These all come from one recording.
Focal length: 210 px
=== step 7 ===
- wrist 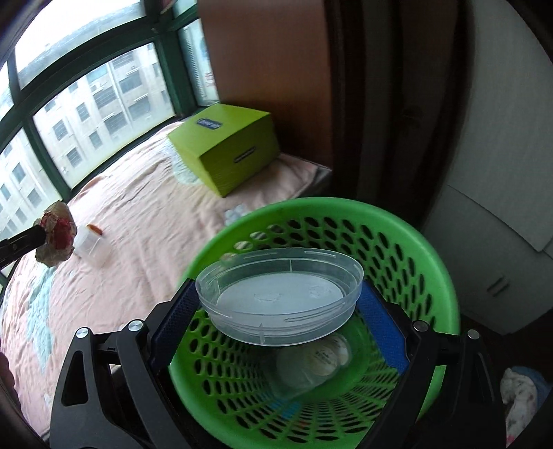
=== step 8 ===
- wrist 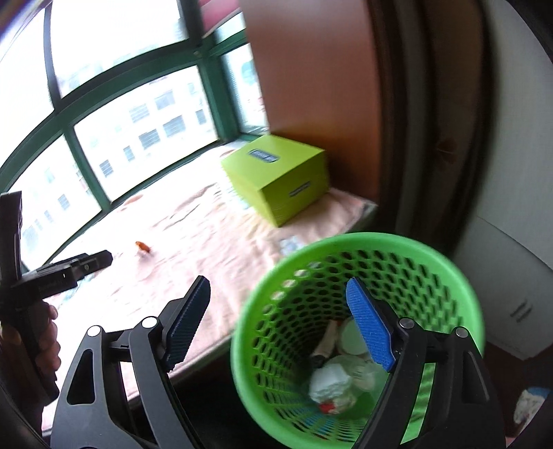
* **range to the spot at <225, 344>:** 24 centimetres
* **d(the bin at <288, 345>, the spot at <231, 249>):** 19 centimetres
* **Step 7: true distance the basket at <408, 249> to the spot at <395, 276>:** 5 centimetres
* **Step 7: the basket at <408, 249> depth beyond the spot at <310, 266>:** 4 centimetres
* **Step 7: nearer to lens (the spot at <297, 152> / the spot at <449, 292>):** the spot at <449, 292>
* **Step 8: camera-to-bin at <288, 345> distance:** 29 centimetres
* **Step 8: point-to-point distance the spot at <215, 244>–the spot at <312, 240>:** 18 centimetres
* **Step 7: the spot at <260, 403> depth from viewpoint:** 18 centimetres
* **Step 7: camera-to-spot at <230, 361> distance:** 22 centimetres
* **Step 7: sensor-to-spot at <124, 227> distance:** 34 centimetres
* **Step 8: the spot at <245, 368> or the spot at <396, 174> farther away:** the spot at <396, 174>
